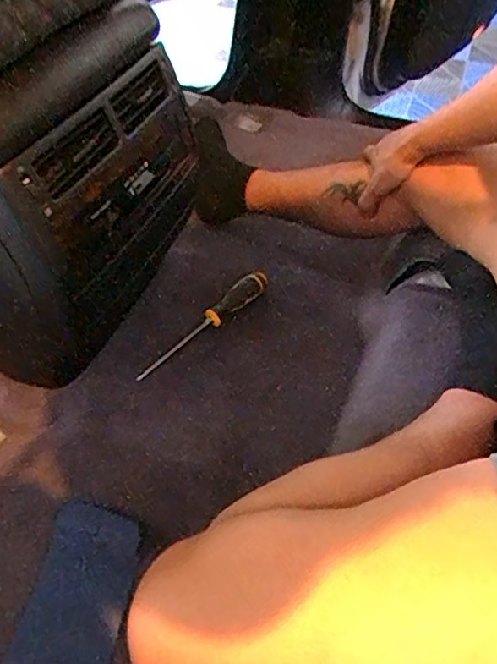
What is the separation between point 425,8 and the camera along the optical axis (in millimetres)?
1245

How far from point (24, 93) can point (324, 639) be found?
0.460 meters

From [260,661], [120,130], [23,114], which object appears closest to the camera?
[260,661]

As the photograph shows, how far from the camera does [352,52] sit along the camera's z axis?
49.16 inches

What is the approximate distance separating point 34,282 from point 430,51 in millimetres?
1142

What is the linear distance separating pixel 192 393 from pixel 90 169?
326 millimetres

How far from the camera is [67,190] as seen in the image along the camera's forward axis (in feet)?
1.713

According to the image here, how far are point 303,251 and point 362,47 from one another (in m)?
0.662

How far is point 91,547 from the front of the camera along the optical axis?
0.633 m

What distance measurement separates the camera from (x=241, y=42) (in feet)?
3.869

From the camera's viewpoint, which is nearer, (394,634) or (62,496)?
(394,634)

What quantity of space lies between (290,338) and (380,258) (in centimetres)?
16.9

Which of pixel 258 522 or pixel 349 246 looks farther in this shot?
pixel 349 246

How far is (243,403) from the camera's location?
74.9cm

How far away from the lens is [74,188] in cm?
52.9

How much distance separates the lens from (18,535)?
635 mm

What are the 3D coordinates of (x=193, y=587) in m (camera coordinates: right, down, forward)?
(-0.035, 0.165, 0.379)

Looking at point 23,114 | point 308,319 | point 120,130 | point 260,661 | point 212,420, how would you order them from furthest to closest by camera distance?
1. point 308,319
2. point 212,420
3. point 120,130
4. point 23,114
5. point 260,661

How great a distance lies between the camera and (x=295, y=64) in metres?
1.179

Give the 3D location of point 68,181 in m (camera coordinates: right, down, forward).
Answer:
(-0.163, -0.137, 0.521)

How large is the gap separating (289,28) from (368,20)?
18.2cm

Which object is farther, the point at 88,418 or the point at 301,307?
the point at 301,307

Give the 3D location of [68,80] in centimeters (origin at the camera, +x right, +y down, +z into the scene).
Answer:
(-16.4, -22.9, 52.2)
